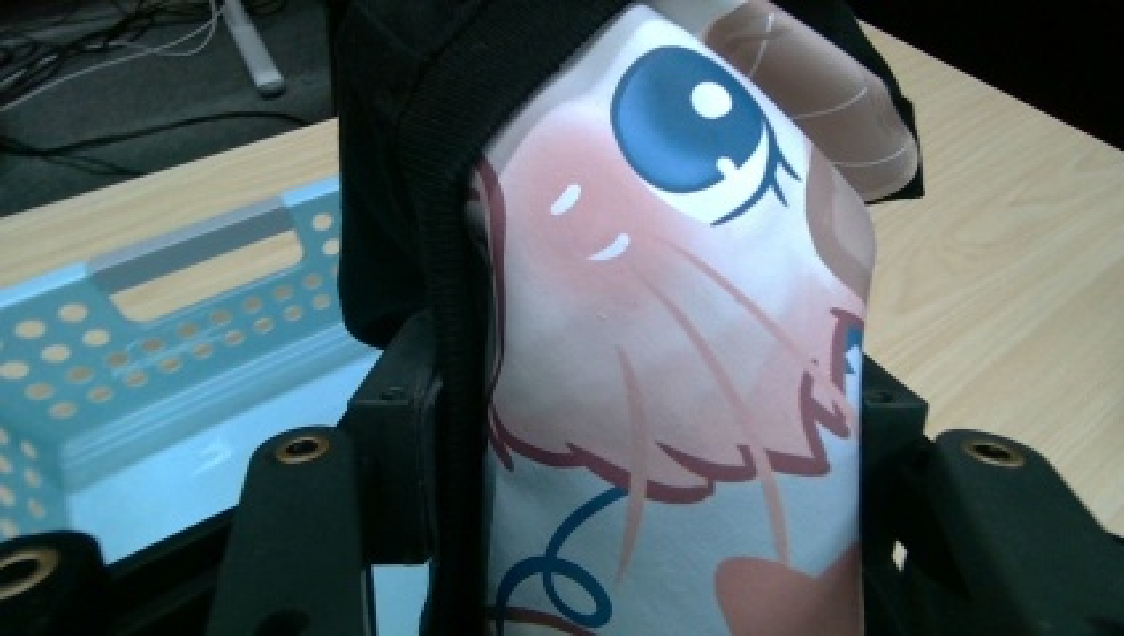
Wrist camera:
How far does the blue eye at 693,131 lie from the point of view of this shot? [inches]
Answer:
2.4 in.
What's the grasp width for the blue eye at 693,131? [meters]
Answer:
0.020 m.
